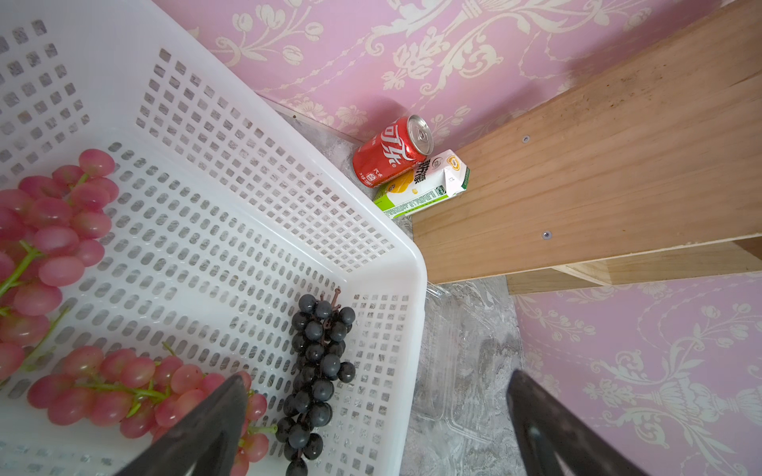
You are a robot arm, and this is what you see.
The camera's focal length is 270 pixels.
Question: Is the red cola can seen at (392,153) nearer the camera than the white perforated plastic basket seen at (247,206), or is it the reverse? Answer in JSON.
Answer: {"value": "white perforated plastic basket"}

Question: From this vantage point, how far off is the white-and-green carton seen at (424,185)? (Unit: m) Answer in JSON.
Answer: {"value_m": 0.369}

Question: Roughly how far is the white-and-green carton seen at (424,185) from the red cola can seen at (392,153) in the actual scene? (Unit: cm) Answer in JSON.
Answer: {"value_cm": 6.0}

